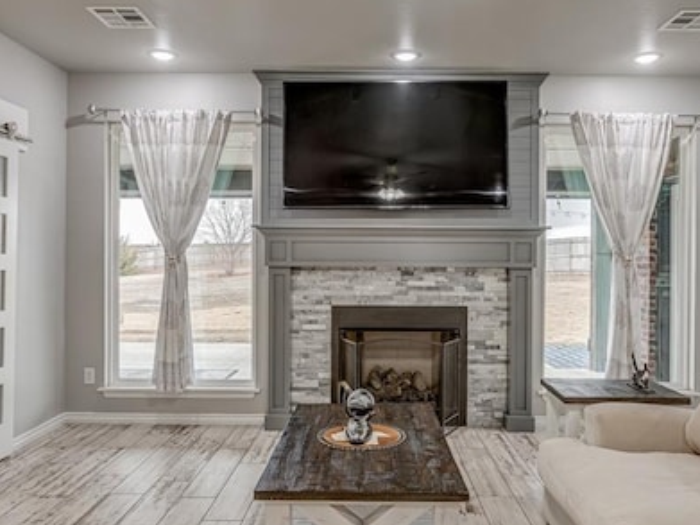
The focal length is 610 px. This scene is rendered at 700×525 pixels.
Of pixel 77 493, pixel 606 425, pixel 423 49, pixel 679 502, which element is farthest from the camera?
pixel 423 49

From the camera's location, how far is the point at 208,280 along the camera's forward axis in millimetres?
4867

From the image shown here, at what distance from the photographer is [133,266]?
4.90m

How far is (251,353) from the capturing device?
4.79m

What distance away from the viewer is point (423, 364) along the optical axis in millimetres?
4698

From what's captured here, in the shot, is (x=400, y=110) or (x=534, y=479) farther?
(x=400, y=110)

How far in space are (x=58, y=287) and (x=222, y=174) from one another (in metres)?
1.49

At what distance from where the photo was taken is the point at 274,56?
4349 mm

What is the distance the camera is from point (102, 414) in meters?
4.80

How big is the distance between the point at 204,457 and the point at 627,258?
11.0ft

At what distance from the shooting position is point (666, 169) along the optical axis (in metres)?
4.74

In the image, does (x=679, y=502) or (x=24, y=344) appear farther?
(x=24, y=344)

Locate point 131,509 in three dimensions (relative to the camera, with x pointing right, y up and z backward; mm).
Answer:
(-1096, -1252, -3155)

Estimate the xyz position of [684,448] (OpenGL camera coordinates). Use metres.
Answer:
(1.47, -0.82, -2.55)

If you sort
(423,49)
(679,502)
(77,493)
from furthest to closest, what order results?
(423,49)
(77,493)
(679,502)

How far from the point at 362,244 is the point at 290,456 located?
2344 millimetres

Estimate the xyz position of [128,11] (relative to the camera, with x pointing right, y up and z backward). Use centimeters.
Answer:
(-126, 144, -364)

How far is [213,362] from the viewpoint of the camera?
486 centimetres

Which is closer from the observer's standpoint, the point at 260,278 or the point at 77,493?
the point at 77,493

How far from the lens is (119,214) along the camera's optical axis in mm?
4903

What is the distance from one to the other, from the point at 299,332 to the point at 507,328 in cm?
159

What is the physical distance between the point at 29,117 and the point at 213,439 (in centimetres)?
256

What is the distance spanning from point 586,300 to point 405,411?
2.27m
